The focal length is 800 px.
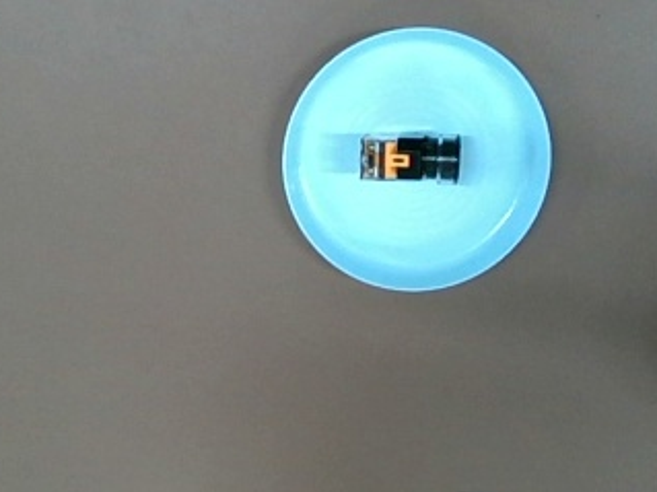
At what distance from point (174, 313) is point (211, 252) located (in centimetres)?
5.8

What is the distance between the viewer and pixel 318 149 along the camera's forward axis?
573mm

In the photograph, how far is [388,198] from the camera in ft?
1.910

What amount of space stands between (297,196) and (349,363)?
13.8cm

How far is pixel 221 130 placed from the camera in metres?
0.576

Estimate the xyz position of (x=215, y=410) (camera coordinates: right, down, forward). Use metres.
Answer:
(-0.090, 0.130, 0.629)

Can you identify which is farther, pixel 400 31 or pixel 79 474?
pixel 79 474

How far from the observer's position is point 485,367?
2.021ft

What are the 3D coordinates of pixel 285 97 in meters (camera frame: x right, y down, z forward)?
(-0.031, -0.106, 0.569)

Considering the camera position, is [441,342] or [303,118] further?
[441,342]

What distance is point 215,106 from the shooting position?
572 millimetres

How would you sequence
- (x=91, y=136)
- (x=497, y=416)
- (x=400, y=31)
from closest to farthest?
(x=400, y=31) < (x=91, y=136) < (x=497, y=416)

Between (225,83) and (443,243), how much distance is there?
19.6 centimetres

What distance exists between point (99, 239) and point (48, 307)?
0.233 feet

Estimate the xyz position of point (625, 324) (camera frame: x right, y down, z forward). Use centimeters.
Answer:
(21.8, 5.8, 60.5)

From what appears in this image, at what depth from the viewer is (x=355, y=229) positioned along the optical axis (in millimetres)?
588

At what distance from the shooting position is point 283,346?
2.018 feet

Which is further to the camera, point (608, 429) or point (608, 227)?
point (608, 429)

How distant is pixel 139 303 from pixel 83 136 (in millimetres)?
134

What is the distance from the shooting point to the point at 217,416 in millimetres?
631

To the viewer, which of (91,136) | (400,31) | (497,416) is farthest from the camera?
(497,416)

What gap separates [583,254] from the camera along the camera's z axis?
0.594m

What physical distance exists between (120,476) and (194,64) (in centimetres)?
33.8
